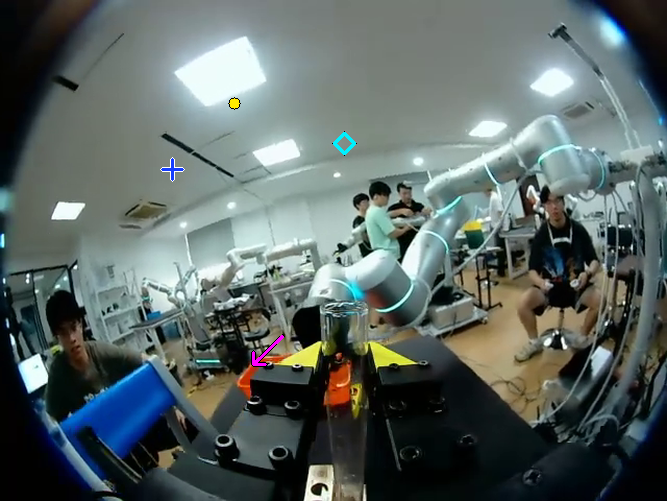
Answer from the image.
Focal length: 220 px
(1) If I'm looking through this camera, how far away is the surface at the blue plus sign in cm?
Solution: 205 cm.
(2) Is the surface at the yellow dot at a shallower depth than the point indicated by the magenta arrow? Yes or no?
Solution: No.
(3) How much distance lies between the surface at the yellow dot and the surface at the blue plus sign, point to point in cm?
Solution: 138 cm.
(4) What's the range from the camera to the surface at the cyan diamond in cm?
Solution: 313 cm.
